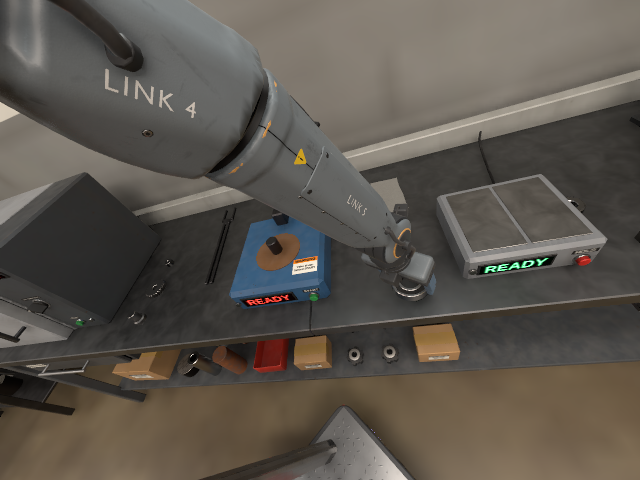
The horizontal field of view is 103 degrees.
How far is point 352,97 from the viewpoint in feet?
2.968

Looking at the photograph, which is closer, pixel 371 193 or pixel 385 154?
pixel 371 193

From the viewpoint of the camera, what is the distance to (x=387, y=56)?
2.669 feet

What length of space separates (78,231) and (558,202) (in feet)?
4.588

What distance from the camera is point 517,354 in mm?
1027

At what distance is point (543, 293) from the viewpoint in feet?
1.774

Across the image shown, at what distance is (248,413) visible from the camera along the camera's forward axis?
54.39 inches

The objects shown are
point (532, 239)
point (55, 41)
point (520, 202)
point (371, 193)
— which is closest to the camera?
point (55, 41)

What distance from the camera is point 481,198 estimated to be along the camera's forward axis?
0.655 meters

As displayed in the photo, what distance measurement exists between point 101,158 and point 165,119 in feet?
4.529

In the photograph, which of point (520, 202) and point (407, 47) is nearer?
point (520, 202)

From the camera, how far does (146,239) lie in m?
1.103

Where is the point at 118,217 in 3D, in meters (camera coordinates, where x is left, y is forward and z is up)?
(0.799, 1.003, 0.089)

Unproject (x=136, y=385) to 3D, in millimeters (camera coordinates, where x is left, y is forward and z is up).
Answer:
(1080, 1490, -856)

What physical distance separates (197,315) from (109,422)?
5.040 ft

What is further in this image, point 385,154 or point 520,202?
point 385,154

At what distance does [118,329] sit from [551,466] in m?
1.641

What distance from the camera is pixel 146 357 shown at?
1.400 m

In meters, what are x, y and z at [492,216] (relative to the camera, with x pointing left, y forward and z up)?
(-0.415, 0.609, 0.057)

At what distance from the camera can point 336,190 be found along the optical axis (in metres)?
0.216

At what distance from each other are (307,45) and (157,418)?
2.061 m

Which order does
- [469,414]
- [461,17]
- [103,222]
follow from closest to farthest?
[461,17] < [103,222] < [469,414]

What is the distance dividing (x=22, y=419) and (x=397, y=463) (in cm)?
263.9
